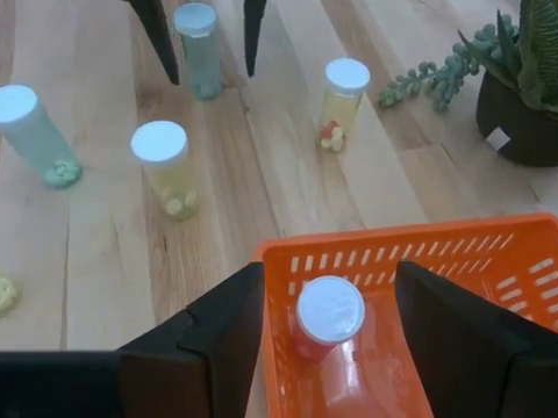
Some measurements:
Answer with one object name: which is closer to the gripper's fingertips, the pink bottle seen at (331,301) or the green plant seen at (551,57)?
pink bottle
The basket seen at (509,257) is where the pink bottle seen at (331,301) has to end up. Which way does it move, left or right?
right
In this photo, which way must the basket seen at (509,257) travel vertically to reach the green plant seen at (551,57): up or down?
up
